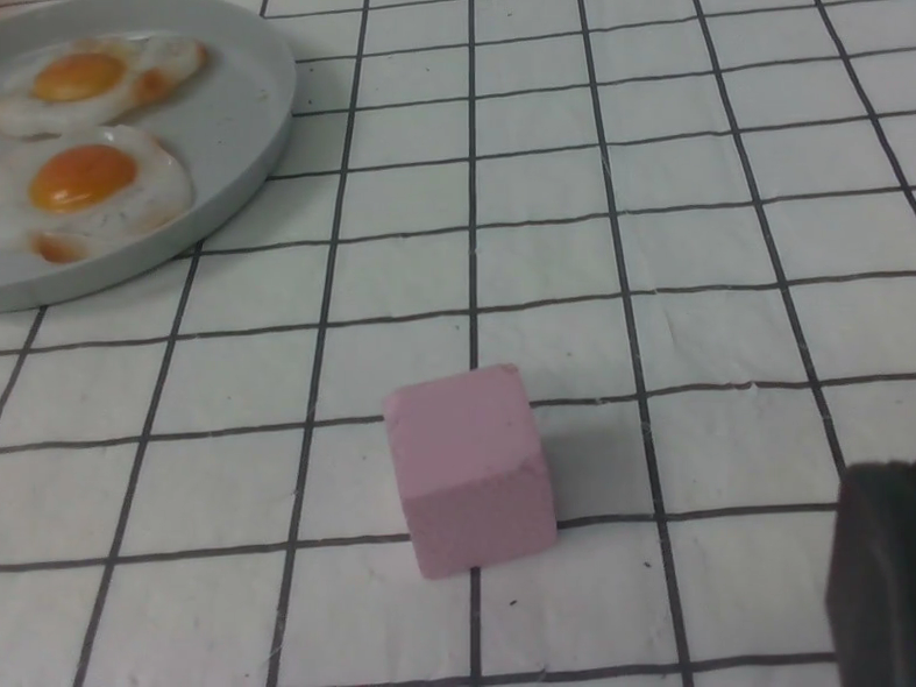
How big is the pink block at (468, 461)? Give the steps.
Real size ≈ 4.7 cm
Edges: (447, 378), (494, 563)
Apparent size = √((494 - 447)² + (563 - 378)²) = 191 px
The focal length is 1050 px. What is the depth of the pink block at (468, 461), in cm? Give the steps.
Distance = focal length · real size / apparent size = 1050 · 4.7 / 191 = 25.8 cm
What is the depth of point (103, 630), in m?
0.264
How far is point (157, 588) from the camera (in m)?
0.272
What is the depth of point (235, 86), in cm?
43.6
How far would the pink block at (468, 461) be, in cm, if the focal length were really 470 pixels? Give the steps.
Distance = focal length · real size / apparent size = 470 · 4.7 / 191 = 11.6 cm
